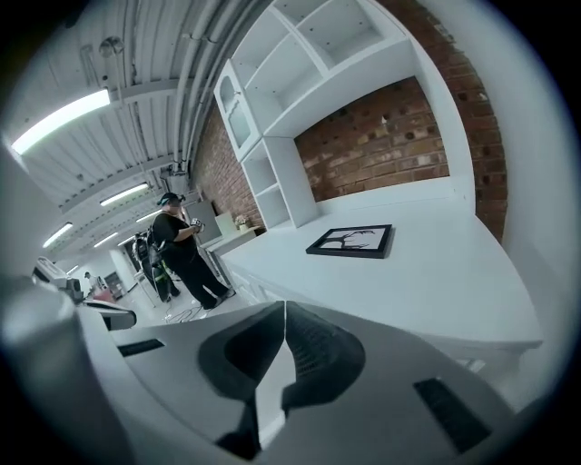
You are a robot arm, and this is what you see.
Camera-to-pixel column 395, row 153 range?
49.1 cm

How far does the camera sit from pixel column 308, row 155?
81.6 cm

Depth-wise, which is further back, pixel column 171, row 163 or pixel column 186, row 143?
pixel column 171, row 163

